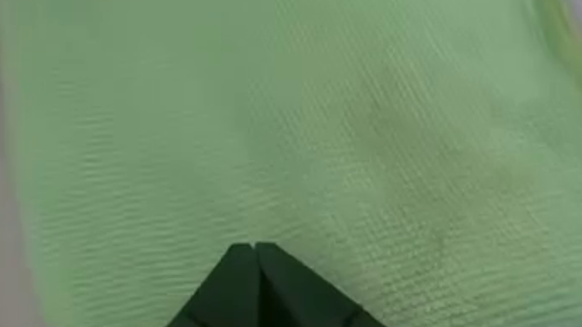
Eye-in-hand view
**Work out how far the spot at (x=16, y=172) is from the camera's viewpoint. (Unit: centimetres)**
around 13.6 cm

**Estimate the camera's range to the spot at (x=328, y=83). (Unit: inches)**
around 5.7 in

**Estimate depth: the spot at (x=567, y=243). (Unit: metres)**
around 0.137 m

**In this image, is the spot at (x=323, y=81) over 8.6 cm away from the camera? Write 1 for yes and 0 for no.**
1

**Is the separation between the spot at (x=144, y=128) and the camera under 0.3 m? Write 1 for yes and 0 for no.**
1

